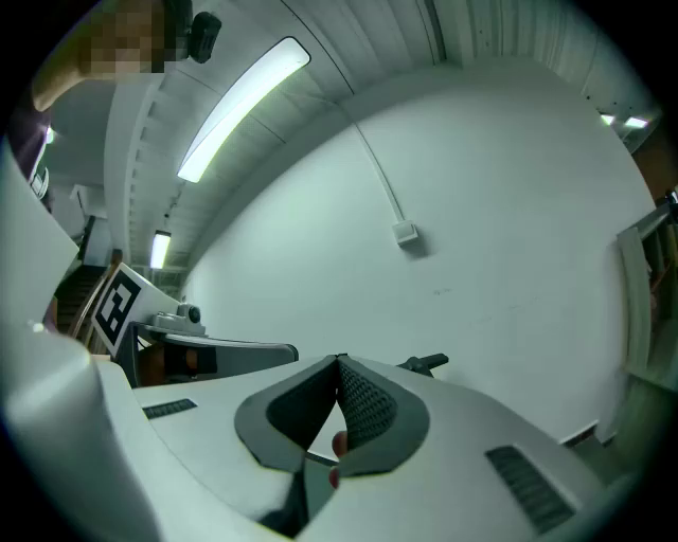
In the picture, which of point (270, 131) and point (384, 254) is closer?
point (384, 254)

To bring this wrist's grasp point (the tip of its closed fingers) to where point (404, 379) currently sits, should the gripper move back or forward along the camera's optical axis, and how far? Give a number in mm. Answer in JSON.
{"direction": "back", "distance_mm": 27}

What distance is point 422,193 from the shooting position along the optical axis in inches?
24.20

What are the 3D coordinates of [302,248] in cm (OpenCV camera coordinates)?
(-21.3, -14.7, 91.6)

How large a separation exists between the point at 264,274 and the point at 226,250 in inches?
30.06

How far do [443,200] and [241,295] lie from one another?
1493 millimetres

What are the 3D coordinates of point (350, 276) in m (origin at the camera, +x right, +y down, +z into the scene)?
(0.053, 0.017, 0.751)

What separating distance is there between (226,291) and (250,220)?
72.1 centimetres

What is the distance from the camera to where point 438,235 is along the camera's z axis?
576 millimetres

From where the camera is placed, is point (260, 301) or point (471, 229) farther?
point (260, 301)

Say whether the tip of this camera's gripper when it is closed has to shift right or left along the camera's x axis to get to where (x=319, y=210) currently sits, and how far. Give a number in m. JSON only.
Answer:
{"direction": "left", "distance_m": 0.105}

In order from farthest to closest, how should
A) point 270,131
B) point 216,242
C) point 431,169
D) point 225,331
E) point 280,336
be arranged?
point 216,242
point 225,331
point 270,131
point 280,336
point 431,169

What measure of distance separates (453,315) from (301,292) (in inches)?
29.46

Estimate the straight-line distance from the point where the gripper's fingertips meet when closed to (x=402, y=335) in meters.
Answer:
0.605

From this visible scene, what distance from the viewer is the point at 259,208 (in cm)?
120.6

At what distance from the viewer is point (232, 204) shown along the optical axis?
1506 millimetres

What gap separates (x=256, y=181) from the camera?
50.99 inches

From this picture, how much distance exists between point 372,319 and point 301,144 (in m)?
1.361

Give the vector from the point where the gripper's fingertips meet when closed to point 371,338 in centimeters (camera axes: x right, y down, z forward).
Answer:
(15.1, 23.5, 56.5)

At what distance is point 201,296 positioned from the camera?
5.748 ft

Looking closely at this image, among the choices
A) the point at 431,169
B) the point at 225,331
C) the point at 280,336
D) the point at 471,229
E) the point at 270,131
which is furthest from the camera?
the point at 225,331

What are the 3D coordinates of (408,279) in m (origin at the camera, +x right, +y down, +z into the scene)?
(0.284, 0.027, 0.622)

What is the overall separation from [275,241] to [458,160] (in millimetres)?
1137

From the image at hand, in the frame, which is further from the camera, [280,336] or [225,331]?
[225,331]

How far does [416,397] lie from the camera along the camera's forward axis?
0.061 meters

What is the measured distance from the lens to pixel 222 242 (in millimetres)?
1498

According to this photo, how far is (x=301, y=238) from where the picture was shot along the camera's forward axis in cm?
92.8
